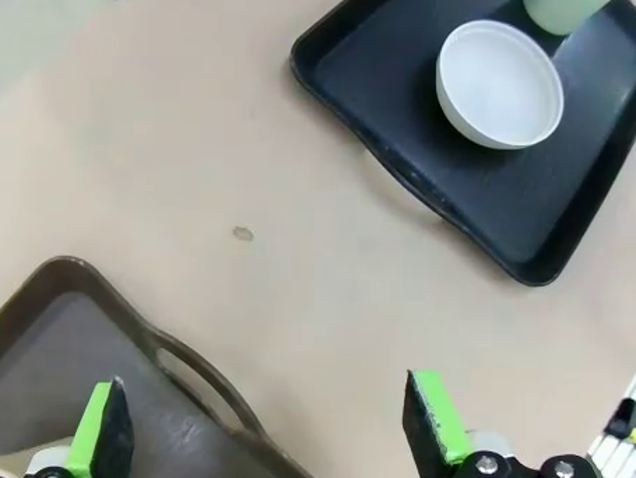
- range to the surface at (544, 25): 0.546m
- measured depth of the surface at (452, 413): 0.120m
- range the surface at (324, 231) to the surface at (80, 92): 0.252m
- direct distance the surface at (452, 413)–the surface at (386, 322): 0.321m
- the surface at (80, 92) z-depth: 0.404m
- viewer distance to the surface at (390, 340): 0.436m
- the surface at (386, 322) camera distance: 0.439m
